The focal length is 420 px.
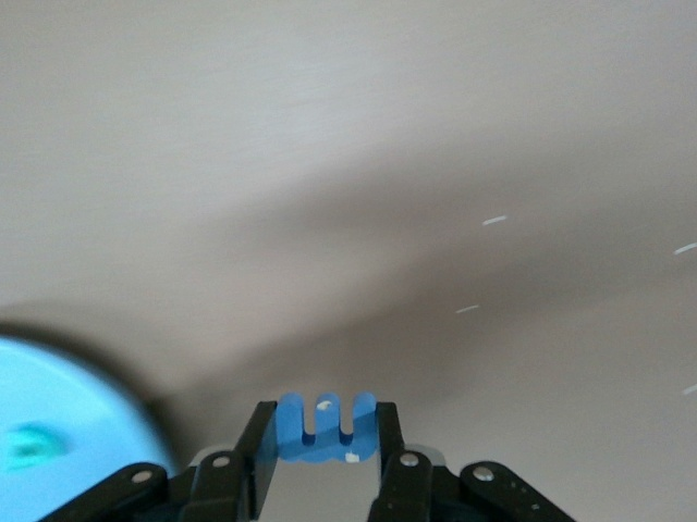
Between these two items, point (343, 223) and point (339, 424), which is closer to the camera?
point (339, 424)

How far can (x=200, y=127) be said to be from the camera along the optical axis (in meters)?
0.208

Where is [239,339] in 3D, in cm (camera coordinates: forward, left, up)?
(23.7, 6.3, -4.2)

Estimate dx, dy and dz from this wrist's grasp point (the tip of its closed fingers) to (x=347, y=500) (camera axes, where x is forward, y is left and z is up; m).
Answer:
(0.102, -0.008, -0.087)

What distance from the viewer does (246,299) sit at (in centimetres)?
23.1

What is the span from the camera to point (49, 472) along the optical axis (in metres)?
0.249

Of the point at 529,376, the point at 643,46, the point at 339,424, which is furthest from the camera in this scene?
the point at 529,376

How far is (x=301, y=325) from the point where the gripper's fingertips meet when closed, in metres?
0.079

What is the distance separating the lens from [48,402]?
23.6 centimetres

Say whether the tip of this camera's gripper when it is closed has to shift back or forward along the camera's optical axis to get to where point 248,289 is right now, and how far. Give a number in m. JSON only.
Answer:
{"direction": "forward", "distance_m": 0.066}

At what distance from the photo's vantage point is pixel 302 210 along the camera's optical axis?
0.219 metres

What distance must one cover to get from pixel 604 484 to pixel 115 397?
0.297m

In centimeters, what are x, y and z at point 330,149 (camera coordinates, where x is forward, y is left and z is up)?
(21.2, 1.1, 5.8)

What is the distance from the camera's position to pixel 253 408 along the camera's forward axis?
0.248 meters

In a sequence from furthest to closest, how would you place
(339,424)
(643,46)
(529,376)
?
1. (529,376)
2. (643,46)
3. (339,424)

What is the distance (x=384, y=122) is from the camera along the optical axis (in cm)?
20.9

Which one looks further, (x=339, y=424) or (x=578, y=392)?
(x=578, y=392)

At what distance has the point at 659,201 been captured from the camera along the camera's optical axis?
0.220 meters

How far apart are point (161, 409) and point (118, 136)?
0.154m

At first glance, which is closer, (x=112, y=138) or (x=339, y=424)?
(x=339, y=424)

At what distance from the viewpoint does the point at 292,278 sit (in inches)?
9.00

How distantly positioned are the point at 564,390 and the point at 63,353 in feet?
0.920

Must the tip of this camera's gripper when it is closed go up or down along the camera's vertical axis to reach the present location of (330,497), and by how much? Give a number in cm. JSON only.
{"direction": "down", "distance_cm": 8.5}

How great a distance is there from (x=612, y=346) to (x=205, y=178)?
0.244 m

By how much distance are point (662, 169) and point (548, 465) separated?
18.5 cm

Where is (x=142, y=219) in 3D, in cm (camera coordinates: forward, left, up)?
(21.9, 10.9, 2.4)

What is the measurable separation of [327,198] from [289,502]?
19.3 cm
